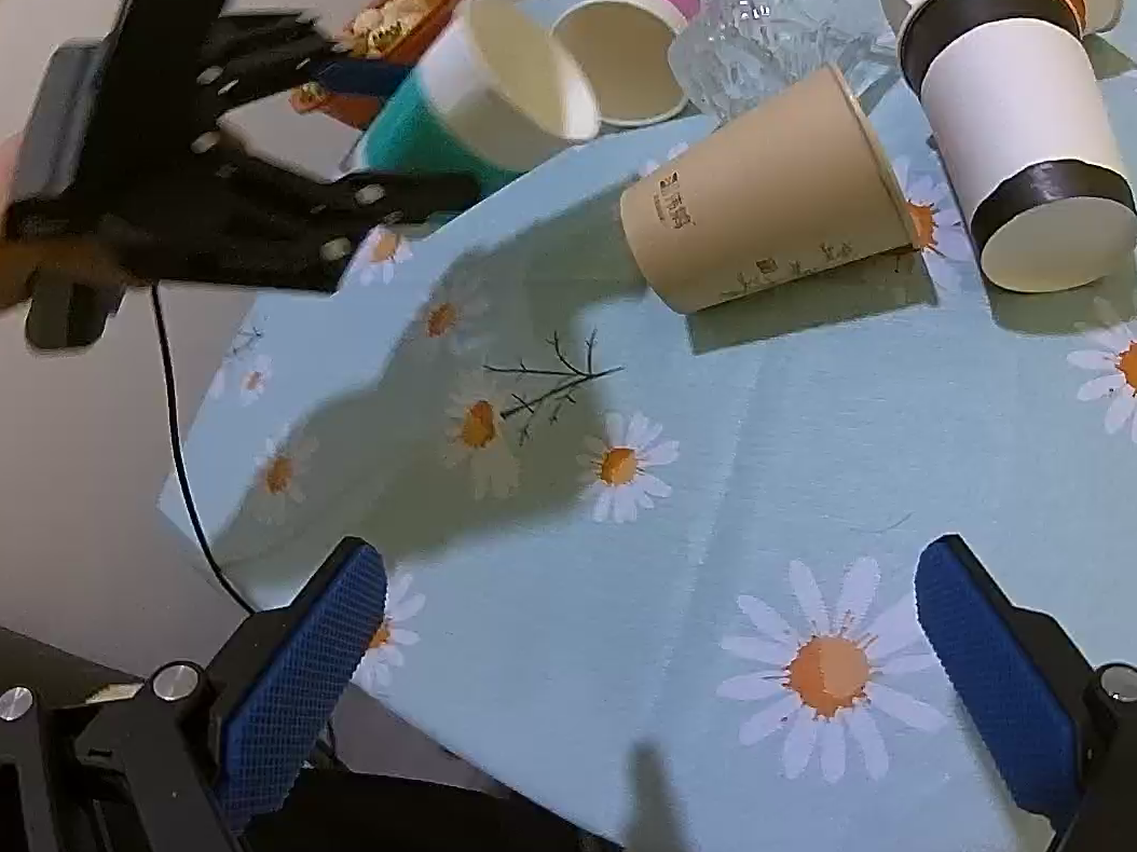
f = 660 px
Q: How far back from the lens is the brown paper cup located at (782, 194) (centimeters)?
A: It's 20.1 centimeters away.
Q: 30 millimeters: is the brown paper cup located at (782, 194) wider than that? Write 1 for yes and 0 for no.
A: 1
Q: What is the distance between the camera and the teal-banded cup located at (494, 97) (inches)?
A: It's 8.2 inches away.
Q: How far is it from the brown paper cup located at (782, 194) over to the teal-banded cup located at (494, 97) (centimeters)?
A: My estimate is 10.1 centimeters.
